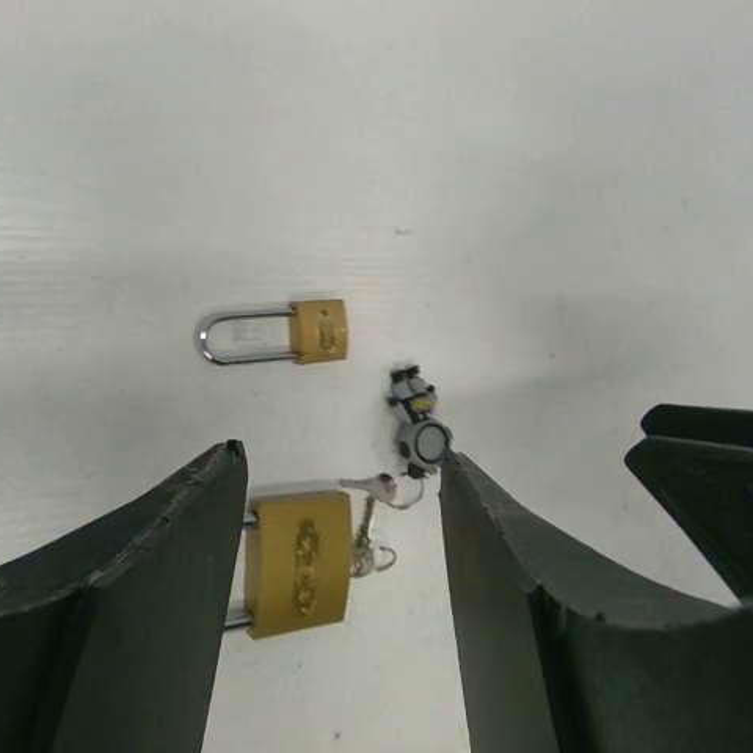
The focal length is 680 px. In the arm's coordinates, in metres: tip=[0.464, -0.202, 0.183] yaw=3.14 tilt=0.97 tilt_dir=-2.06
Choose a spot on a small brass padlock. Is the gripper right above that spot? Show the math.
Small brass padlock: pixel (283, 333)
Going straight down, the gripper lands at: (129, 398)
Gap right in the image ≈ 0.073 m
Gap up in the image ≈ 0.028 m
Image right, in the arm's axes = (cos(yaw), sin(yaw)) = (cos(3.14), sin(3.14)) = (-1.000, 0.002)
Image up, in the arm's axes = (-sin(yaw), cos(yaw)) = (-0.002, -1.000)
Move = gap right × image right + gap up × image up = 0.073 × (-1.000, 0.002) + 0.028 × (-0.002, -1.000) = (-0.073, -0.028) m
Goal = tip + move = (0.464, -0.202) + (-0.073, -0.028) = (0.391, -0.230) m
Length of the move = √((-0.073)² + (-0.028)²) = 0.078 m
Lined up (within 0.02 m)? 0.078 ≥ 0.02, so no
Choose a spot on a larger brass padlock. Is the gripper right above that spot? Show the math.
Larger brass padlock: pixel (300, 560)
Going straight down, the gripper lands at: (129, 398)
Gap right in the image ≈ 0.074 m
Gap up in the image ≈ -0.080 m
Image right, in the arm's axes = (cos(yaw), sin(yaw)) = (cos(3.14), sin(3.14)) = (-1.000, 0.002)
Image up, in the arm's axes = (-sin(yaw), cos(yaw)) = (-0.002, -1.000)
Move = gap right × image right + gap up × image up = 0.074 × (-1.000, 0.002) + (-0.080) × (-0.002, -1.000) = (-0.074, 0.080) m
Goal = tip + move = (0.464, -0.202) + (-0.074, 0.080) = (0.390, -0.122) m
Length of the move = √((-0.074)² + 0.080²) = 0.109 m
Lined up (within 0.02 m)? 0.109 ≥ 0.02, so no
